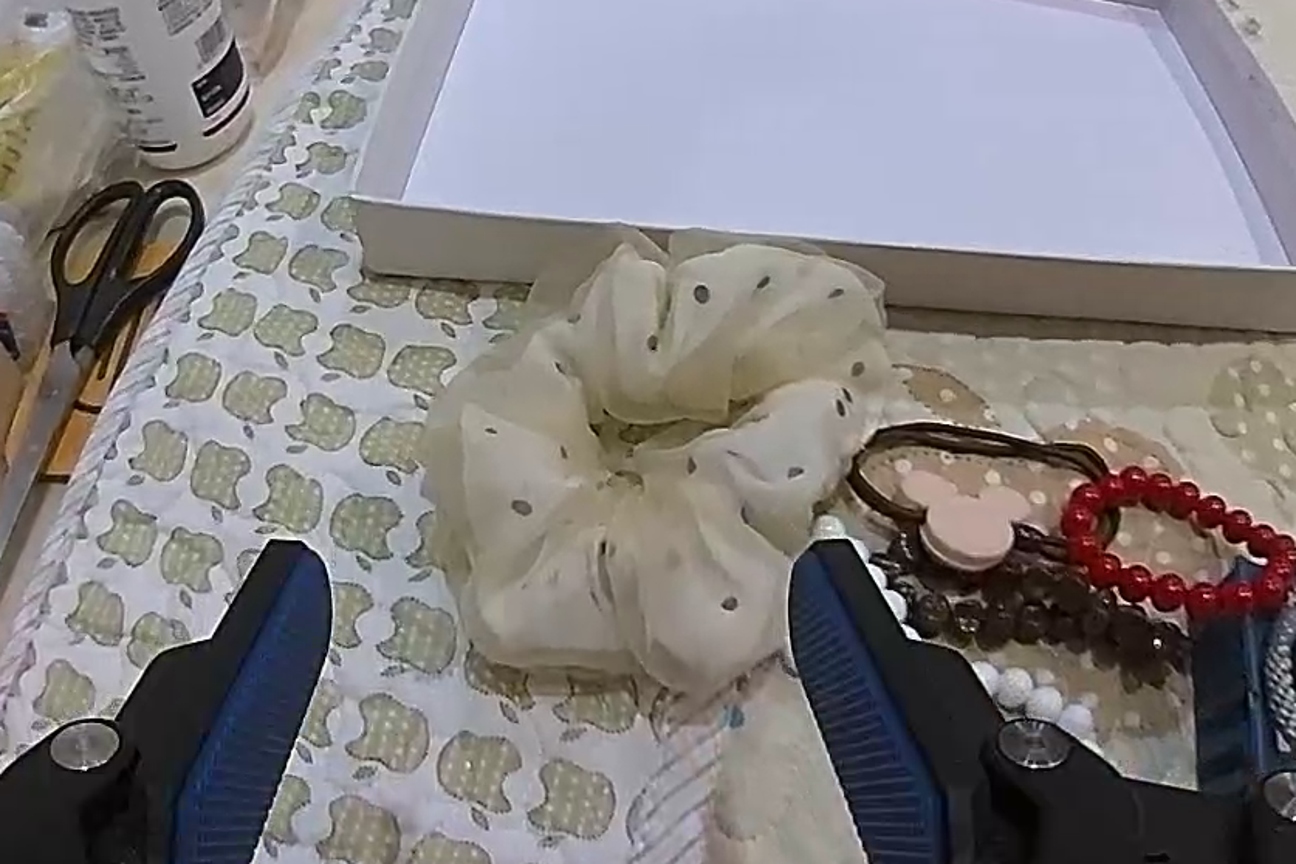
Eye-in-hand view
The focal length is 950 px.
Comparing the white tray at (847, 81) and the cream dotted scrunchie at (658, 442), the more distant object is the white tray.
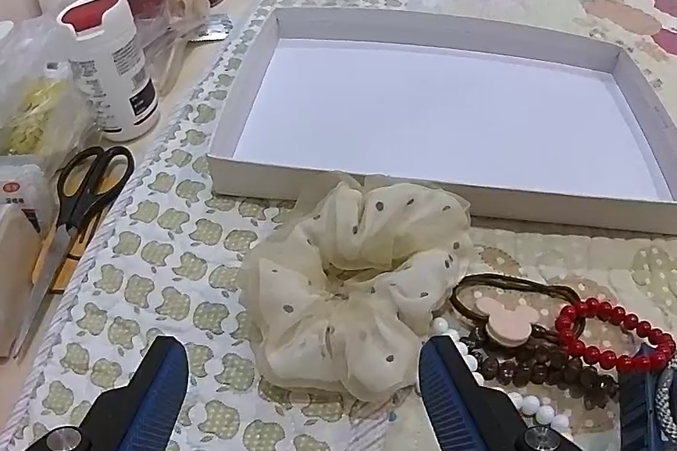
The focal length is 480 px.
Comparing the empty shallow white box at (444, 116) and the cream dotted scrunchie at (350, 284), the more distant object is the empty shallow white box.
